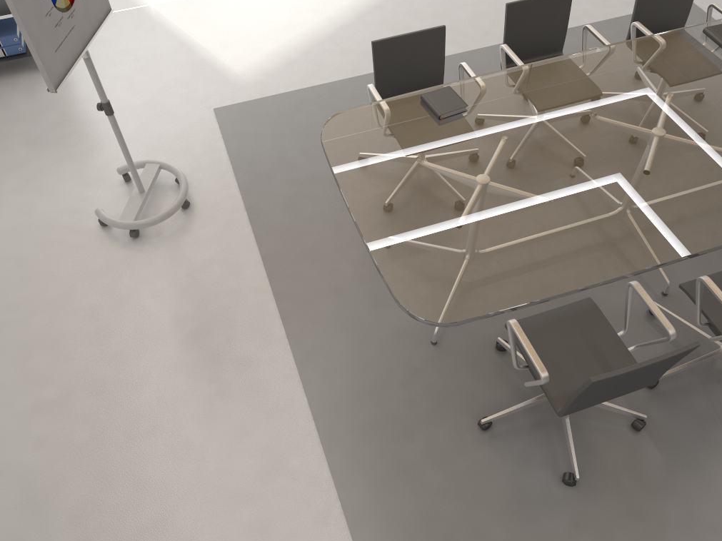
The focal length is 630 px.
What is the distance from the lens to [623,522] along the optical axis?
2.57 m

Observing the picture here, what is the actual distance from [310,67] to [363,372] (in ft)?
8.23

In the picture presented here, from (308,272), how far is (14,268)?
63.6 inches

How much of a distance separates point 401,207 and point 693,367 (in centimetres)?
160

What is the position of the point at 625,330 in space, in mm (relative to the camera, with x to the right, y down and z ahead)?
(1102, 248, 2637)

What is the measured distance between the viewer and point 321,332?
10.4 feet

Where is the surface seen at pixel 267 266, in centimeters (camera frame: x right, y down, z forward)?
(-51, -2, 343)

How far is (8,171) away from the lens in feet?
12.9

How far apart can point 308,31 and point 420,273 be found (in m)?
3.07

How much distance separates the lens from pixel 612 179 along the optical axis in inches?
109

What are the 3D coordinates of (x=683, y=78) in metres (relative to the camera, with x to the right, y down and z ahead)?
(1.62, -0.97, 3.20)

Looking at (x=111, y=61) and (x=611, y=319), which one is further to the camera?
(x=111, y=61)

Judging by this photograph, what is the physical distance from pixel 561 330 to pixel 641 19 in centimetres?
226

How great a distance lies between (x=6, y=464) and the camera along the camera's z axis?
109 inches

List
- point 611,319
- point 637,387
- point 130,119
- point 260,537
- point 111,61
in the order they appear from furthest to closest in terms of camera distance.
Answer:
1. point 111,61
2. point 130,119
3. point 611,319
4. point 260,537
5. point 637,387

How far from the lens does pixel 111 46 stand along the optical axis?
4.77m

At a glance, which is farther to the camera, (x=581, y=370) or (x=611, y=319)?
(x=611, y=319)

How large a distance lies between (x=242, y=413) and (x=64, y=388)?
2.87 feet

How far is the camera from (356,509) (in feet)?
8.61

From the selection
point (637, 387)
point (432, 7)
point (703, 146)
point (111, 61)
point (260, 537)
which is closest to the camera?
point (637, 387)

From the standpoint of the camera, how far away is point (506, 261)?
2494 millimetres

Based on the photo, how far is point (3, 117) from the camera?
4.27m
